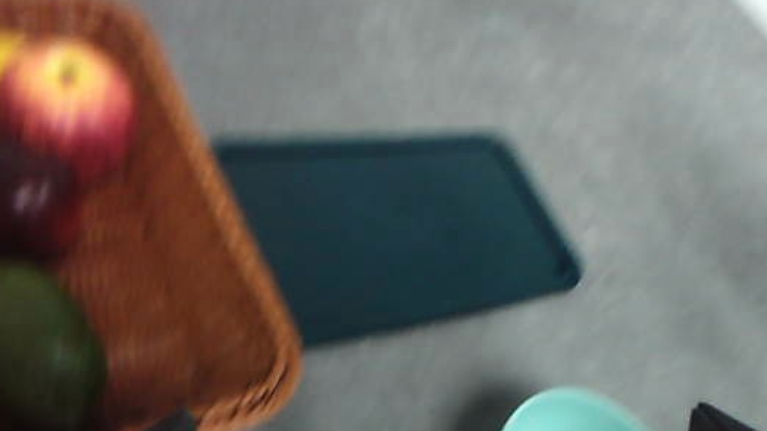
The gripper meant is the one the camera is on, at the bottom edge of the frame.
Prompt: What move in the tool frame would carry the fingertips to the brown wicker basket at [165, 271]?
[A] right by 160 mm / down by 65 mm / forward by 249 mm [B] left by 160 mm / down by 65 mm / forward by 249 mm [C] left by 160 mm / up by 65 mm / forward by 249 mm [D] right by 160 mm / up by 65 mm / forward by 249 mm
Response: B

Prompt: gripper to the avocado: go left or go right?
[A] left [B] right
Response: A

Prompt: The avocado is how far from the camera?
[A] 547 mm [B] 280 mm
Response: B

